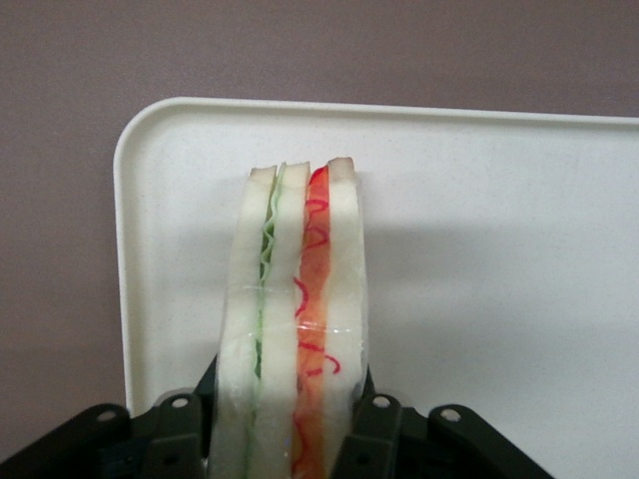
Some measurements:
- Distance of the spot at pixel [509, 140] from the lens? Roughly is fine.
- about 0.20 metres
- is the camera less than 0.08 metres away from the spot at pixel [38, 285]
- no
